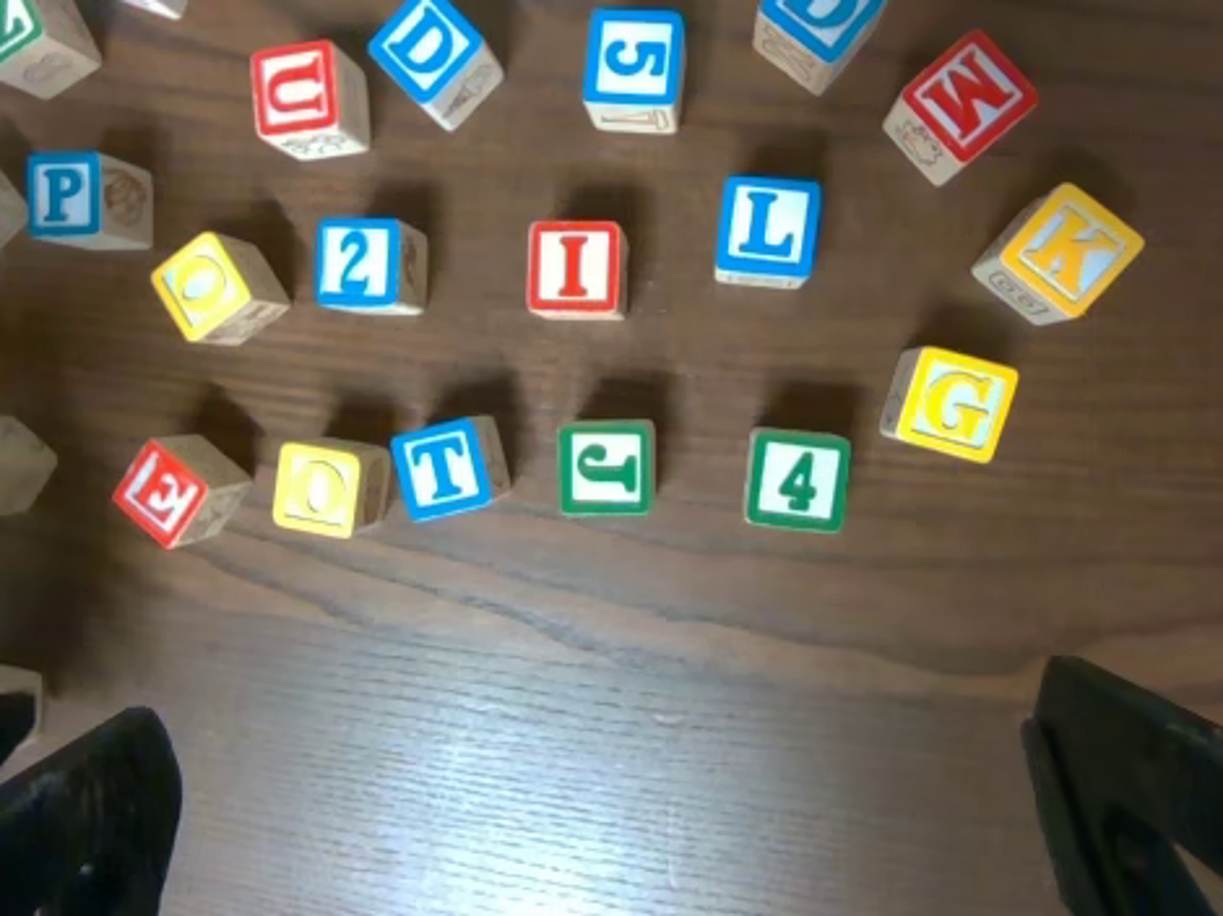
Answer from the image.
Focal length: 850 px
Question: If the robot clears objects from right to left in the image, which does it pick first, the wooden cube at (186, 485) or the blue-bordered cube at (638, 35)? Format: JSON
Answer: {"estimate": "the blue-bordered cube"}

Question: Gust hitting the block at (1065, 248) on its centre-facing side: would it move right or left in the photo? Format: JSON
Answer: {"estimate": "right"}

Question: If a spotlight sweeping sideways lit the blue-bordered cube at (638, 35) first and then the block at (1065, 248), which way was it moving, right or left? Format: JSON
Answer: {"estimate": "right"}

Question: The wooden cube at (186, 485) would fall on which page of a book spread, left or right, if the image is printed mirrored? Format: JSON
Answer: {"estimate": "right"}

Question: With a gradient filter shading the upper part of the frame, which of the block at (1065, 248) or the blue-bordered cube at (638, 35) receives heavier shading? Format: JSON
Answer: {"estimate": "the blue-bordered cube"}

